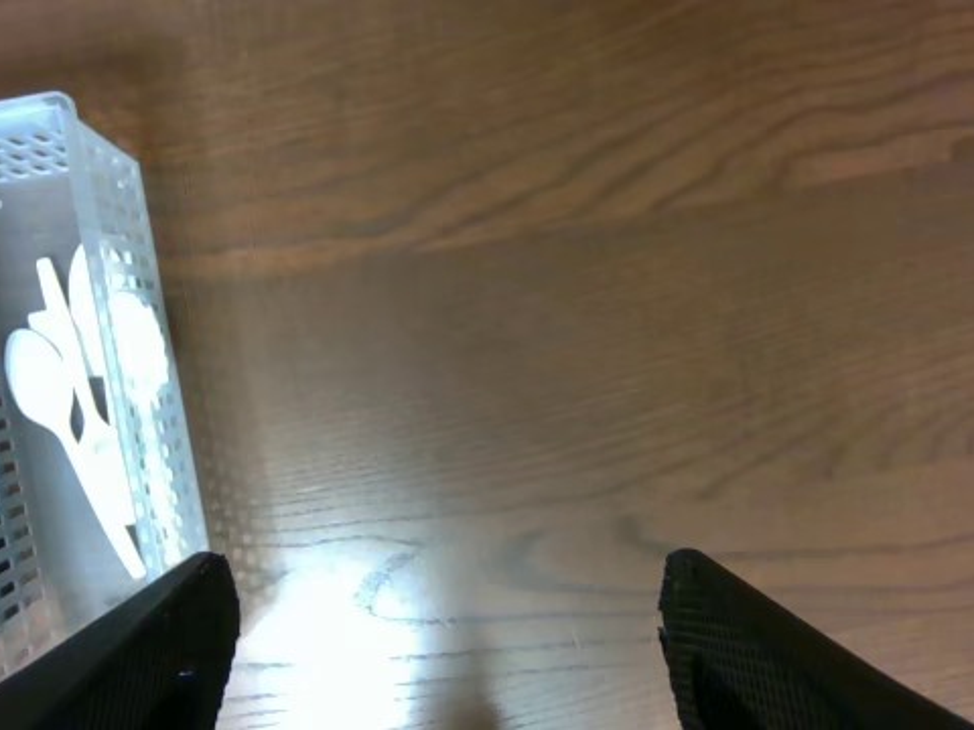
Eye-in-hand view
Q: From fingertips to the spoon at pixel <33, 363>, what's the distance in meters? Tell me briefly.
A: Looks like 0.387 m.
